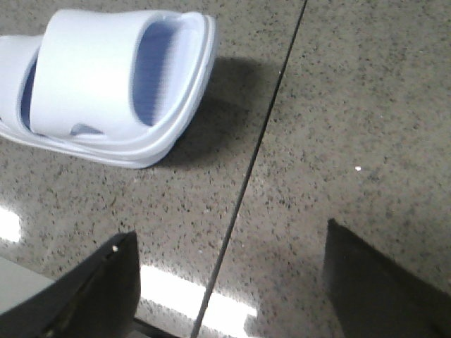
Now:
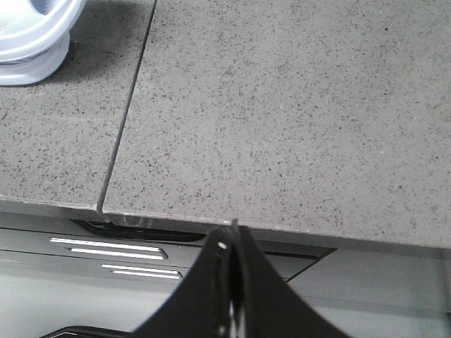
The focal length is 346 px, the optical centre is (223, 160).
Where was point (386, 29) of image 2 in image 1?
out of view
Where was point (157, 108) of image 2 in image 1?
[271, 219]
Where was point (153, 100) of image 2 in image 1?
[268, 206]
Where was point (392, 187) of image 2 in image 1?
out of view
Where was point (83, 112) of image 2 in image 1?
[188, 210]
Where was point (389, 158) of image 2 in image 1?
out of view
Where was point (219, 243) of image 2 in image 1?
on the gripper
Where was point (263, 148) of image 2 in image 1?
hidden
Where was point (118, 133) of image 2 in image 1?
[222, 245]
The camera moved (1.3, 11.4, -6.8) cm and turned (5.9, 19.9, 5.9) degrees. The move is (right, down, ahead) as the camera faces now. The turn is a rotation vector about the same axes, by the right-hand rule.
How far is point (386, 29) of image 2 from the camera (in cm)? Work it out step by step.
Same point in image 1: out of view, so can't triangulate
Depth ≈ 35.4 cm
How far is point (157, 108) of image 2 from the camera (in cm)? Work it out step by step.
Same point in image 1: (271, 219)
Lens distortion: small
With the camera's turn undone = (271, 219) rotated by (-5.9, -19.9, -5.9) degrees = (157, 258)
Disparity in y = 258 - 108 = 150 px
Pixels from centre = 258 - 160 = 98 px
Depth = (focal length · move down - pixels from centre · move ahead) / disparity = (346 · 11.4 - 98 · (-6.8)) / 150 = (3944.4 - (-666.4)) / 150 = 4610.8 / 150 = 30.7 cm
